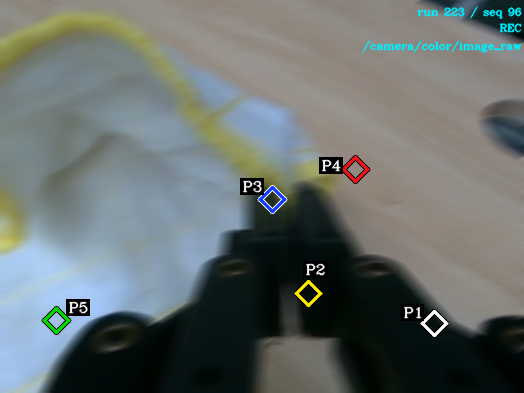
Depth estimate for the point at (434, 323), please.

57 mm.

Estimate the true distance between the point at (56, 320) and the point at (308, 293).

114 mm.

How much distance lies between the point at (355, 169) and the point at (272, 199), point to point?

118 mm.

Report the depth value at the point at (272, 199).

98 mm.

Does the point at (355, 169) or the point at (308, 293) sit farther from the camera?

The point at (355, 169).

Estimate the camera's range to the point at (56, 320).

138 mm.

